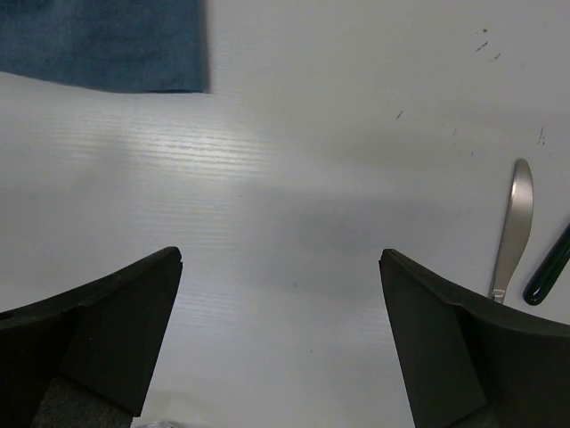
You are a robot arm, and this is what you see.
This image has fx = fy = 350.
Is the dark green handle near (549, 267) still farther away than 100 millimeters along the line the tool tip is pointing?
no
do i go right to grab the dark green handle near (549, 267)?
yes
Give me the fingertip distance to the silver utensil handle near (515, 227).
Around 237 millimeters, I'd say.
